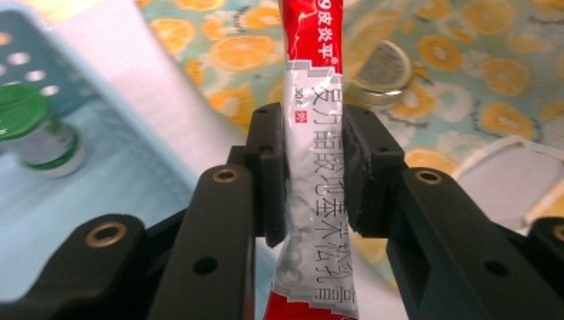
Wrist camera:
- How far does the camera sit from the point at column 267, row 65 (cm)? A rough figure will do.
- Approximately 24 centimetres
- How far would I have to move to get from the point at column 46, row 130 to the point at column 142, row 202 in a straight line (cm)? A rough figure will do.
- Approximately 7 centimetres
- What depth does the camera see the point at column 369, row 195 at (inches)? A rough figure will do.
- Approximately 3 inches
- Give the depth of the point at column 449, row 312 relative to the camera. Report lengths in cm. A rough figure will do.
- Approximately 6 centimetres
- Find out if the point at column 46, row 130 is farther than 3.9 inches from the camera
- Yes
